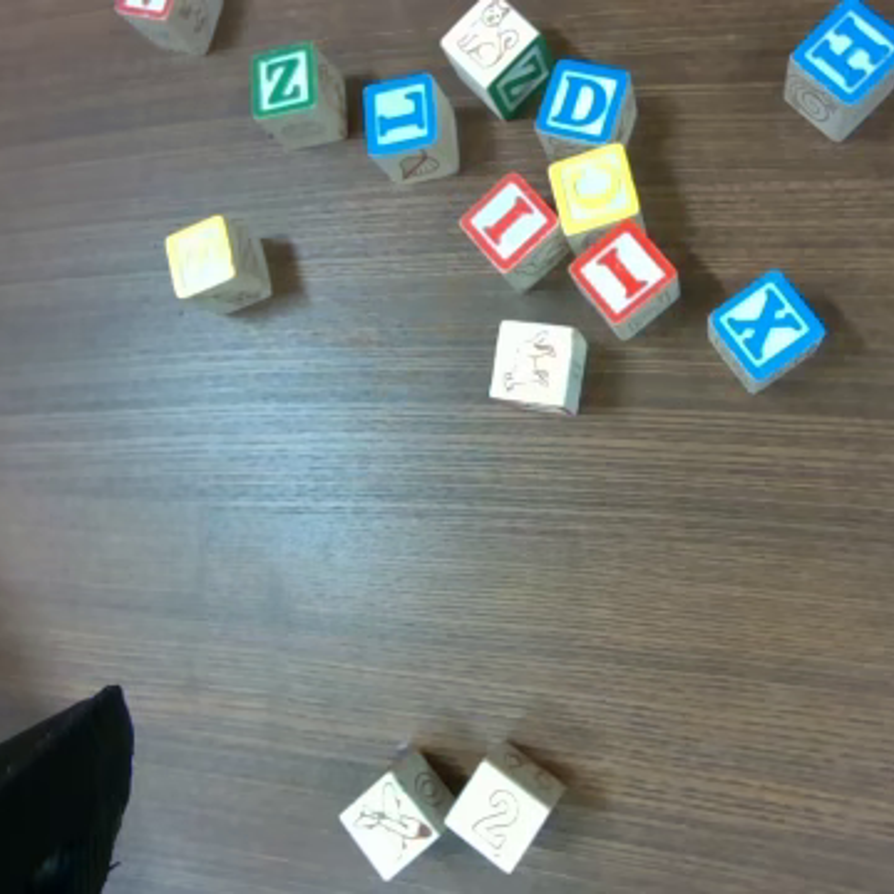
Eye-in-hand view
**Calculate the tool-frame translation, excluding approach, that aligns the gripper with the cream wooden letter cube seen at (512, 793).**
left: 0.3 cm; down: 16.3 cm

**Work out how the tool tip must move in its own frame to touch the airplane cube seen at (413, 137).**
left: 4.4 cm; up: 5.0 cm; forward: 27.1 cm

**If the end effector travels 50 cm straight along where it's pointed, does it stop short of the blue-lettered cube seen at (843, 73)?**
no

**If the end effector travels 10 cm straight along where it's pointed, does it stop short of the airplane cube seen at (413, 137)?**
yes

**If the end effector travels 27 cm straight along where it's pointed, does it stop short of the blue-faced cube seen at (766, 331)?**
no

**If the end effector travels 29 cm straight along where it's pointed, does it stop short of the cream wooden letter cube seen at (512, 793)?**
no

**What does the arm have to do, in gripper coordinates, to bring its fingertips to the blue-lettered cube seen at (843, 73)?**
right: 11.3 cm; up: 7.4 cm; forward: 24.2 cm

